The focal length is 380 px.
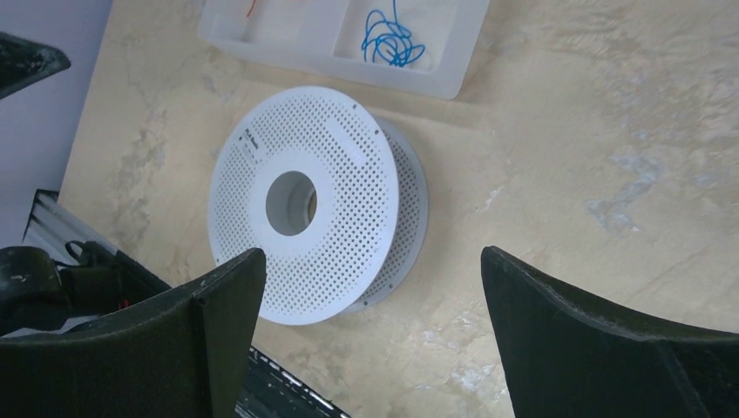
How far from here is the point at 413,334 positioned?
327 mm

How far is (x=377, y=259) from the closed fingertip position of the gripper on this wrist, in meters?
0.127

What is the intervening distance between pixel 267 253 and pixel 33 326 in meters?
0.313

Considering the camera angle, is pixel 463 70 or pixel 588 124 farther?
pixel 463 70

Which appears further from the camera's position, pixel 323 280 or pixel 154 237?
pixel 154 237

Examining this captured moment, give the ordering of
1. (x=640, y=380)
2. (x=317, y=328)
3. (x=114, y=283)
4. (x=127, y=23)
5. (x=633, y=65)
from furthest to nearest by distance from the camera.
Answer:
1. (x=127, y=23)
2. (x=114, y=283)
3. (x=317, y=328)
4. (x=633, y=65)
5. (x=640, y=380)

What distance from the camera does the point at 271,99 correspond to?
335 millimetres

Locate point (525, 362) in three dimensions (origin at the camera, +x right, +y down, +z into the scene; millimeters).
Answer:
(42, 42, 107)

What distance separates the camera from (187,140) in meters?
0.485

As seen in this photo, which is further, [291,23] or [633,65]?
[291,23]

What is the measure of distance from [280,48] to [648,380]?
1.248 ft

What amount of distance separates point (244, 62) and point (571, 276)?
415mm

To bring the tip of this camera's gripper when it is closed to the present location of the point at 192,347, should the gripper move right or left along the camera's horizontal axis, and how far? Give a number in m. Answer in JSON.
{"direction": "left", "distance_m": 0.043}

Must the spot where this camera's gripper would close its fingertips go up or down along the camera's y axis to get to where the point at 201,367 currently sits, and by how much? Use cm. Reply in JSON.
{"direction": "down", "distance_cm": 2.3}

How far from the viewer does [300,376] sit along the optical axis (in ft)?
1.240

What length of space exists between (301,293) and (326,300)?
2.3cm

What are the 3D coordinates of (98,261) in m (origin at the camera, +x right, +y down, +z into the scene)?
(-0.398, 0.067, 0.537)

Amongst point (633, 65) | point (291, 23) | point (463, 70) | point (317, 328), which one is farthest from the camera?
point (291, 23)

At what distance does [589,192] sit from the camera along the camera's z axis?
27.6 centimetres

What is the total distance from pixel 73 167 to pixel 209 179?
330mm

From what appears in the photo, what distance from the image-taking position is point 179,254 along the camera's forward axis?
47.6cm

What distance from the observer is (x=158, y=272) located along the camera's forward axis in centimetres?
49.3

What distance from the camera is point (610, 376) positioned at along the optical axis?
6.7 cm

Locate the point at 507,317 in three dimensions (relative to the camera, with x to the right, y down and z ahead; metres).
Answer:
(0.042, 0.033, 0.121)

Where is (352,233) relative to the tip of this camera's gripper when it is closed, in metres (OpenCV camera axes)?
(-0.017, -0.001, 0.136)

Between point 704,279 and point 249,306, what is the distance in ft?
0.916

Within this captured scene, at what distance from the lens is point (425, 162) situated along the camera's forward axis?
1.102 feet
